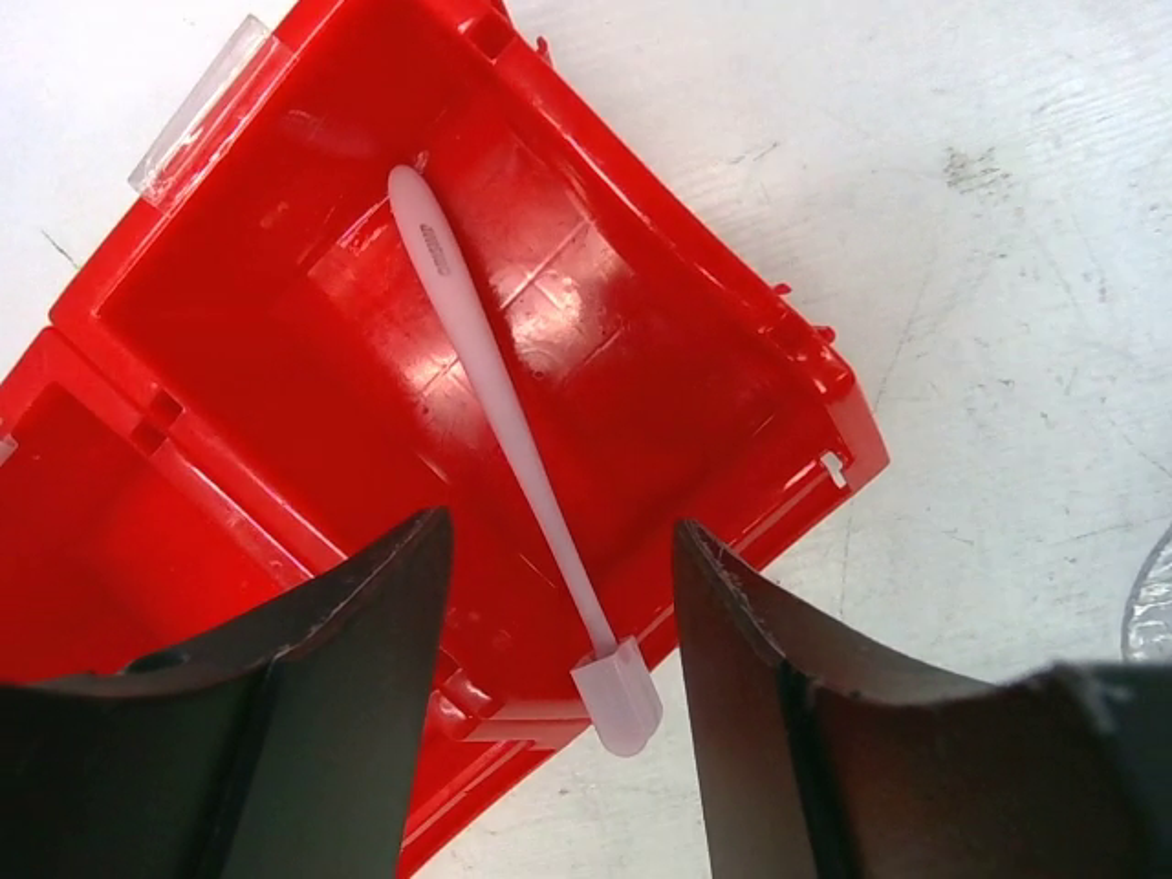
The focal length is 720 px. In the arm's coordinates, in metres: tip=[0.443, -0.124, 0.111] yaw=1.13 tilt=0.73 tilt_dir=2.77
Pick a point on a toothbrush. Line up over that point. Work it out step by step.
Toothbrush: at (612, 682)
Where the gripper would land: (589, 455)
Offset right in the image ≈ 0.010 m
Offset up in the image ≈ -0.047 m
Image right, in the arm's axes = (cos(yaw), sin(yaw)) = (cos(1.13), sin(1.13)) = (0.427, 0.904)
Image up, in the arm's axes = (-sin(yaw), cos(yaw)) = (-0.904, 0.427)
Move = offset right · image right + offset up · image up = 0.010 · (0.427, 0.904) + (-0.047) · (-0.904, 0.427) = (0.047, -0.011) m
New position = tip + move = (0.443, -0.124) + (0.047, -0.011) = (0.490, -0.135) m
Distance to move = √(0.047² + (-0.011)²) = 0.048 m
Lined up already (within 0.02 m)? 0.048 ≥ 0.02, so no
